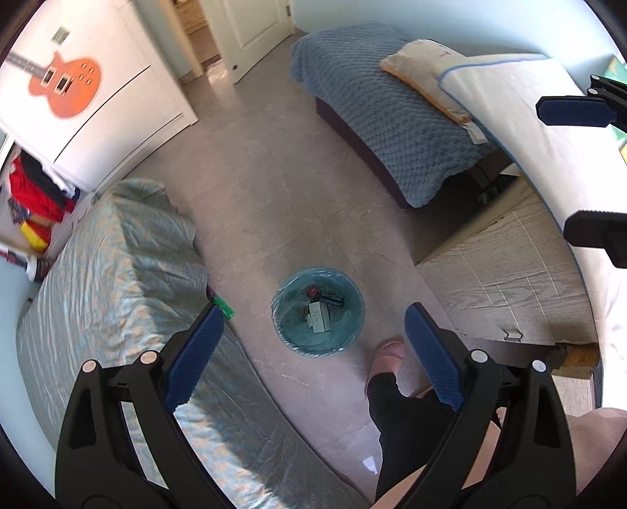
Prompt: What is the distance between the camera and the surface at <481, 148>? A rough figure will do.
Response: Looks like 0.46m.

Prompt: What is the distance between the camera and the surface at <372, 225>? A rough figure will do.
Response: Looks like 0.87m.

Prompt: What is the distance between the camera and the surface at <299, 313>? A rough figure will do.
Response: Looks like 0.75m.

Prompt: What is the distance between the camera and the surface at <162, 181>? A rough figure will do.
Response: Looks like 0.99m.

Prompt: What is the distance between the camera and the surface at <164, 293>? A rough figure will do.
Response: Looks like 0.53m.

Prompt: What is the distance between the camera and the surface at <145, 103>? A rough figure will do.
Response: Looks like 0.80m.

